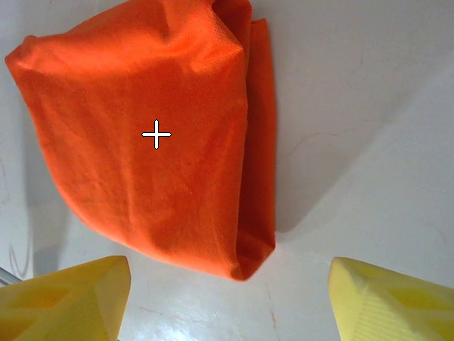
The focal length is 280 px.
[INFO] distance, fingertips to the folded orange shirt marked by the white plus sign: 12.6 centimeters
